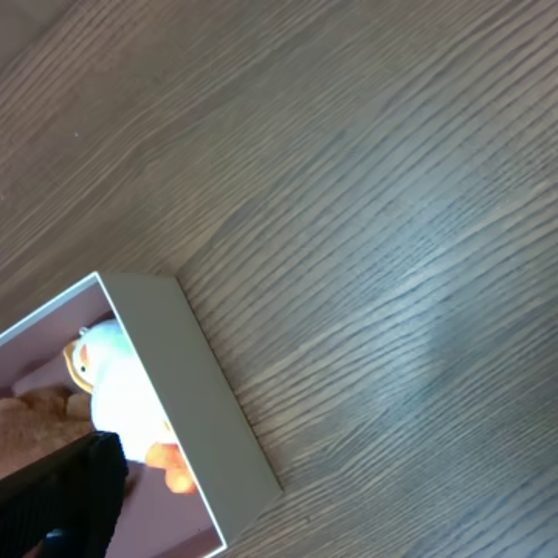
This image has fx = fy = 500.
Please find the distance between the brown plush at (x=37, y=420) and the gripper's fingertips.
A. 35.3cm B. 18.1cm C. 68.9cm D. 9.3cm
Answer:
A. 35.3cm
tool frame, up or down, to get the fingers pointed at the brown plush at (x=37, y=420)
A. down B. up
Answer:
A. down
